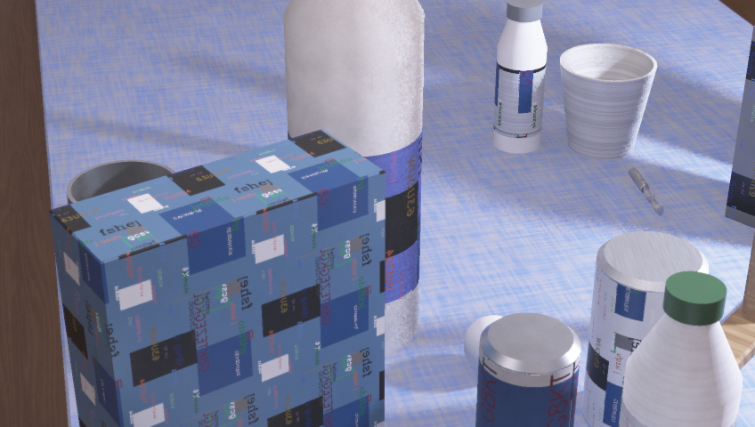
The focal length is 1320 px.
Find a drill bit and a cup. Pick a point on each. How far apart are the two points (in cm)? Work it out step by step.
Drill bit: at (645, 190), depth ≈ 109.4 cm
Cup: at (604, 103), depth ≈ 111.9 cm
Offset in the image plane ≈ 8.0 cm
Depth offset = 111.9 − 109.4 = 2.5 cm
Total distance = √(offset in the image plane² + depth offset²) = √(8.0² + 2.5²) = 8.4 cm
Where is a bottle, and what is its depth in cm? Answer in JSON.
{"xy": [684, 362], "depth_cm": 65.5}
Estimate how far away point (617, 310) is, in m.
0.775
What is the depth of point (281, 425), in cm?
72.8
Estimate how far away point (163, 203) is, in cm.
66.2
